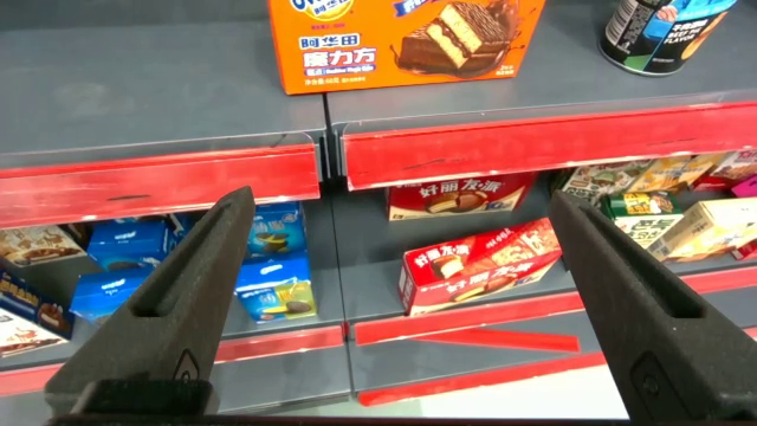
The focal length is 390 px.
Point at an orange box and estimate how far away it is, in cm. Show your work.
Location: (402, 43)
Opposite edges: (276, 47), (526, 47)
Apparent span = 526 - 276 = 250 px
Actual span ~ 18.5 cm
Depth = focal length * actual span / apparent span = 390 * 18.5 / 250 = 28.9 cm
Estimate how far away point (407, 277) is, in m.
0.574
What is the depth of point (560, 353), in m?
0.948
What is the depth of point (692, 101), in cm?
30.2
